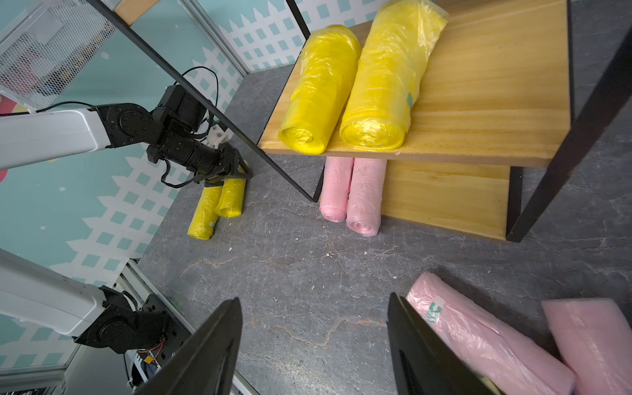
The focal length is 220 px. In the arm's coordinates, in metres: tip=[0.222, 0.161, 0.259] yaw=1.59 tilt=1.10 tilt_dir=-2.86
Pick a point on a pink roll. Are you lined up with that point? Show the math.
Pink roll: at (478, 335)
Spot straight below the gripper: (402, 336)
Error right in the image ~ 0.077 m
Error up in the image ~ 0.000 m
Image right, in the arm's axes = (cos(yaw), sin(yaw)) = (cos(1.59), sin(1.59)) = (-0.019, 1.000)
Image up, in the arm's axes = (-sin(yaw), cos(yaw)) = (-1.000, -0.019)
Move = error right * image right + error up * image up = 0.077 * (-0.019, 1.000) + 0.000 * (-1.000, -0.019) = (-0.001, 0.077) m
New position = tip + move = (0.222, 0.161) + (-0.001, 0.077) = (0.221, 0.238) m
Length of the move = sqrt((-0.001)**2 + 0.077**2) = 0.077 m
Lined up (within 0.02 m)? 0.077 >= 0.02, so no
